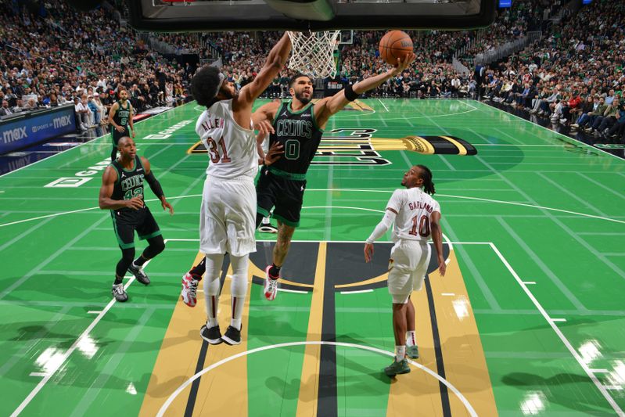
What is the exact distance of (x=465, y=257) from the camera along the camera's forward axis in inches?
268

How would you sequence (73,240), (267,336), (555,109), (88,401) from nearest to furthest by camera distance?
(88,401) < (267,336) < (73,240) < (555,109)

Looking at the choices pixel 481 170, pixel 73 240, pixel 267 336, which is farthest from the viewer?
pixel 481 170

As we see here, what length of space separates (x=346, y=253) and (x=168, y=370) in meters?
3.16

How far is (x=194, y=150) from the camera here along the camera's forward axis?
13832mm

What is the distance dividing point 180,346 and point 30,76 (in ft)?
65.7

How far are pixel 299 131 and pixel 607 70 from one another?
2110cm

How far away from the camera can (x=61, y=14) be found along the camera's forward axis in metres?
30.4

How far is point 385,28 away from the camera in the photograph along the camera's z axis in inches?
115

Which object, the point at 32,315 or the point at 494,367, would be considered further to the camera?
the point at 32,315

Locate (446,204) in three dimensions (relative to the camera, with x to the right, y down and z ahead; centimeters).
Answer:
(241, -7, 914)

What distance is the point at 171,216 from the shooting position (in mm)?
8416

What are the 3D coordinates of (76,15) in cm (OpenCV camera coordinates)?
(-1455, -1190, 3129)

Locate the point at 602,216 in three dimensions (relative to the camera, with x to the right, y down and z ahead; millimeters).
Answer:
(4859, 131, 8496)

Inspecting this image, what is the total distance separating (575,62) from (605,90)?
21.6 ft

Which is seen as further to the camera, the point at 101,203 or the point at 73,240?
the point at 73,240

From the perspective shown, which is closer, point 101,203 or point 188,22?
point 188,22

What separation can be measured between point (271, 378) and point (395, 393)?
1032 millimetres

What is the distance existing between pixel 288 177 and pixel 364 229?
2829mm

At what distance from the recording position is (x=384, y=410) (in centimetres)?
391

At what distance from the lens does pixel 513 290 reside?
5.86 metres

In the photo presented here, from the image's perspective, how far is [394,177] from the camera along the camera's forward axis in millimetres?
11085

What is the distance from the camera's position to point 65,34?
29.1m
